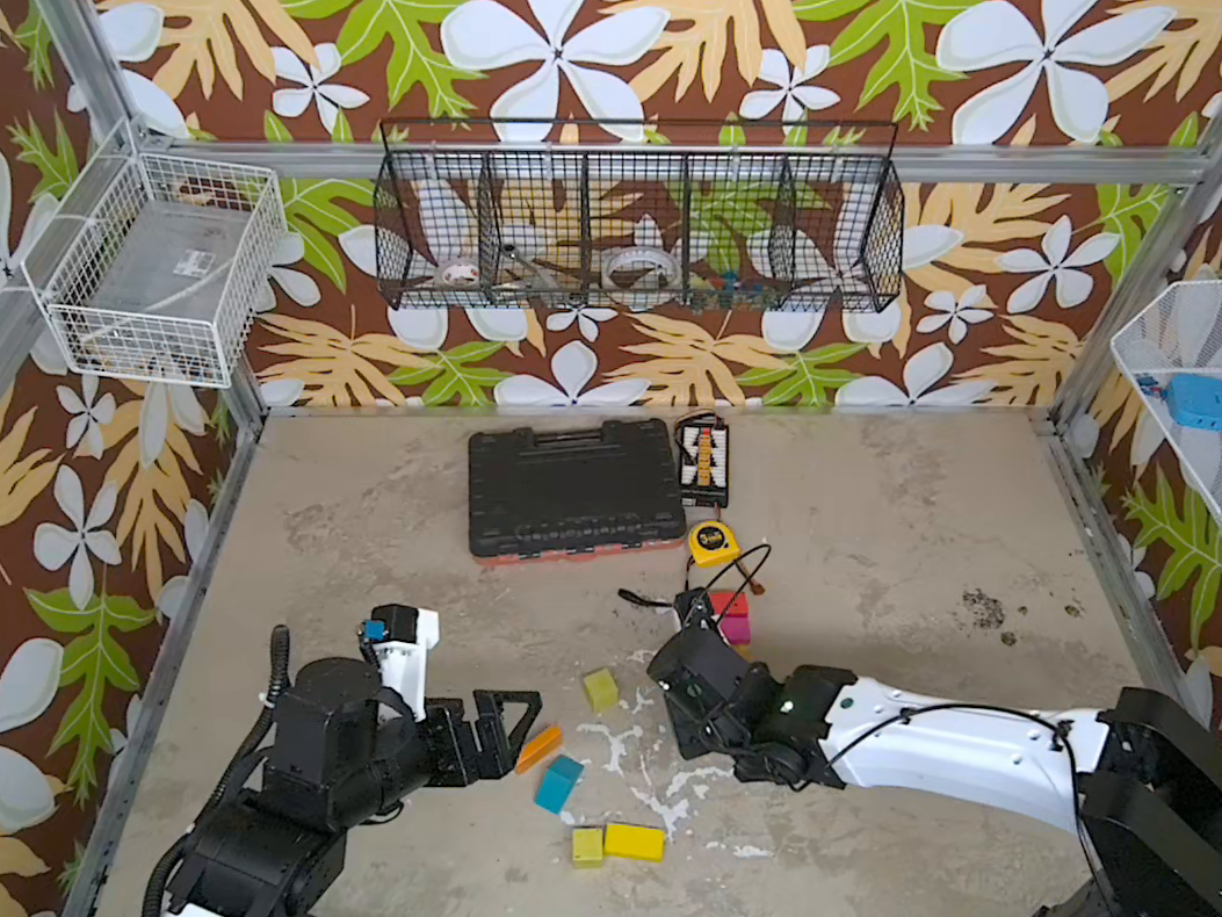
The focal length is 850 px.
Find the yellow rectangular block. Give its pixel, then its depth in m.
(643, 843), 0.844 m
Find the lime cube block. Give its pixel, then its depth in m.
(601, 687), 0.936 m
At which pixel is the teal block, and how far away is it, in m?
(559, 779), 0.871 m
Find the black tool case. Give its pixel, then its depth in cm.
(611, 491), 109.2 cm
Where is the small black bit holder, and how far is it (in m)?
(702, 440), 1.168 m
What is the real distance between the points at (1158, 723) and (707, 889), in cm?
48.6
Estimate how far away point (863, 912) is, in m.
0.818
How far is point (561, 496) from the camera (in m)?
1.076
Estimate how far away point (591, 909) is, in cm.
81.6
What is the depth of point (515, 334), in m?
1.173
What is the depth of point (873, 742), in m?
0.566
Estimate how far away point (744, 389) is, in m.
1.239
